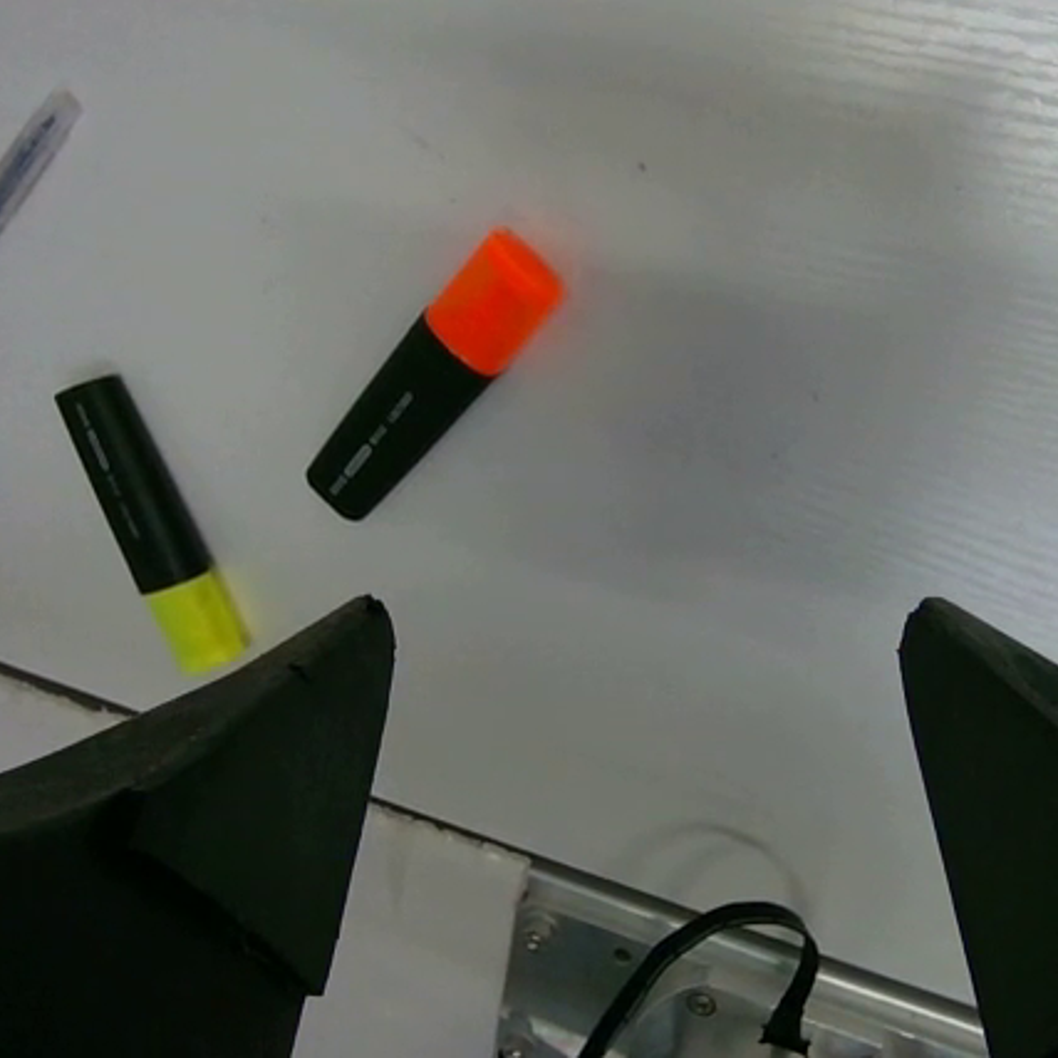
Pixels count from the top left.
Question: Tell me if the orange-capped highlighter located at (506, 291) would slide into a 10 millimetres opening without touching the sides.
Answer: no

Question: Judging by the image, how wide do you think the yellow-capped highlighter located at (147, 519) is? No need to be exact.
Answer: 25 millimetres

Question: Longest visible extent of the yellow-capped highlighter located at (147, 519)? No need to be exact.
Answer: 103 millimetres

